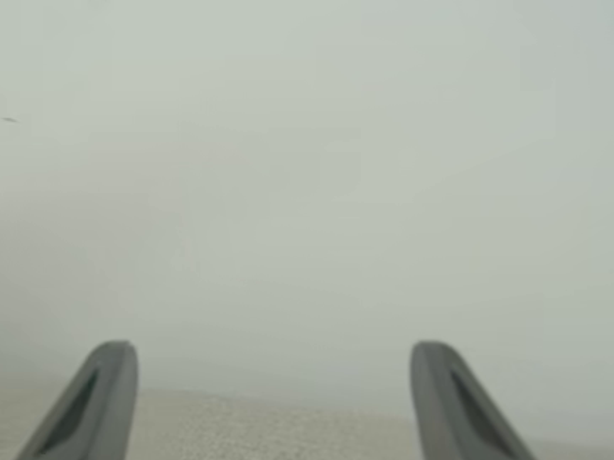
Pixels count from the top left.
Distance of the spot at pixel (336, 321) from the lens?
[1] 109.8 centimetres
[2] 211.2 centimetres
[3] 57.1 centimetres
[3]
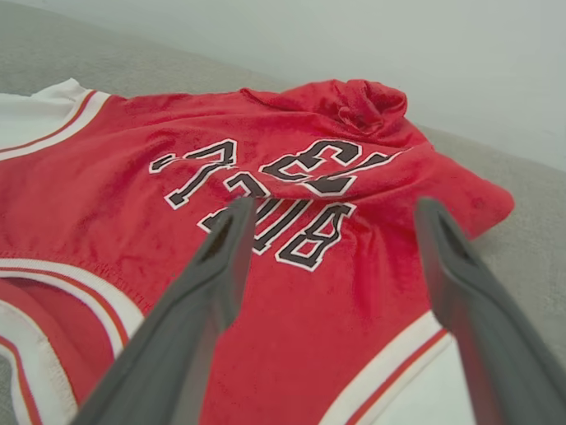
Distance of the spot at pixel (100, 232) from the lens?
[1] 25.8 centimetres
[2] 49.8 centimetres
[1]
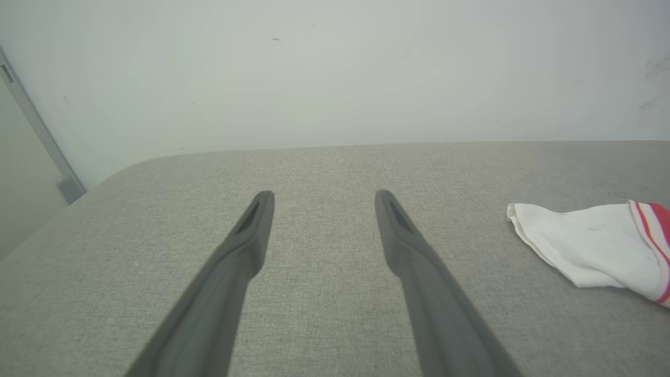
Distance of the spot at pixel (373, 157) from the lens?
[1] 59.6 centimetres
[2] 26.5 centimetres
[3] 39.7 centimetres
[3]
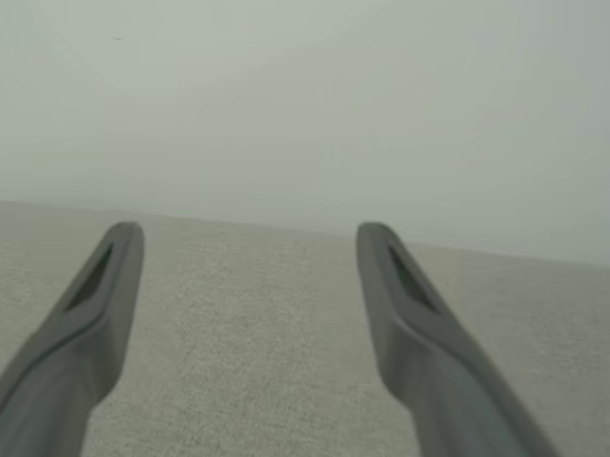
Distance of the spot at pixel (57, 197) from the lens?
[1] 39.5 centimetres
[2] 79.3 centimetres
[2]
